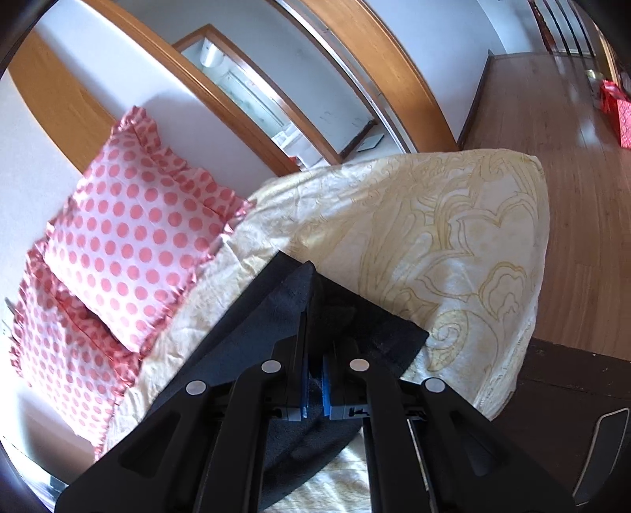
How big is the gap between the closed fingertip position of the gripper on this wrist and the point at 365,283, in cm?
4.6

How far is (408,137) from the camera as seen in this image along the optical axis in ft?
4.540

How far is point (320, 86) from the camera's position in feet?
6.846

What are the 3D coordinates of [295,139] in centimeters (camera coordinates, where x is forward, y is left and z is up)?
(256.1, 22.4, 133.7)

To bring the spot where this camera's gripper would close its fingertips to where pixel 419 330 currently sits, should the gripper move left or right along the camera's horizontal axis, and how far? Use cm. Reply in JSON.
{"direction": "right", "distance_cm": 4.8}

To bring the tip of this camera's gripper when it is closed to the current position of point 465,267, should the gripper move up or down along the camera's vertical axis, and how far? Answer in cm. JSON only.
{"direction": "up", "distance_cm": 3.1}

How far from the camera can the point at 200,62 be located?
2.017 metres

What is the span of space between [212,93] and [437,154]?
0.622 meters

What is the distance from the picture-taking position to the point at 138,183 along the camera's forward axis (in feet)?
1.186

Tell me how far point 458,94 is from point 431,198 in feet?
5.992

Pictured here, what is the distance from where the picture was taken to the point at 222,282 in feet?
1.052

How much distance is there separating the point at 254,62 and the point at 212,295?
234.5 centimetres

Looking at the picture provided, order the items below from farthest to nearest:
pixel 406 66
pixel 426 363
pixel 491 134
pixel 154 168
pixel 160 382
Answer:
pixel 491 134 > pixel 406 66 > pixel 154 168 > pixel 160 382 > pixel 426 363

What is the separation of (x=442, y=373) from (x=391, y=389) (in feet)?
0.144

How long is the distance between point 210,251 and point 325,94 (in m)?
2.435

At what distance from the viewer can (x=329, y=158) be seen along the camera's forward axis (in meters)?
2.422

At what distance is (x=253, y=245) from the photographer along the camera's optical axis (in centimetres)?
32.2

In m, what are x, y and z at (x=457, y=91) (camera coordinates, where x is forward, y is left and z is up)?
(1.228, -1.028, 1.193)

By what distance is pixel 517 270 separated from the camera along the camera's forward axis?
93 millimetres

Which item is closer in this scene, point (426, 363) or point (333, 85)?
point (426, 363)

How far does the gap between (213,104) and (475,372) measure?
731 millimetres

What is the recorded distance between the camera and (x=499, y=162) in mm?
131

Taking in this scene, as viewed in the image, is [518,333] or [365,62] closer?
[518,333]

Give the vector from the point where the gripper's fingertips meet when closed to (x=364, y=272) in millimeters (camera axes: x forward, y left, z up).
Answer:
(34, -32, 26)

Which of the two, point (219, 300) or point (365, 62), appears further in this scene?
point (365, 62)

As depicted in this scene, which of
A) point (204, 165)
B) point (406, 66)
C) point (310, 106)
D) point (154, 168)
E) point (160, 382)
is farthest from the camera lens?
point (310, 106)

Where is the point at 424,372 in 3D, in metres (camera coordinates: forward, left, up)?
(0.097, -0.051, -0.054)
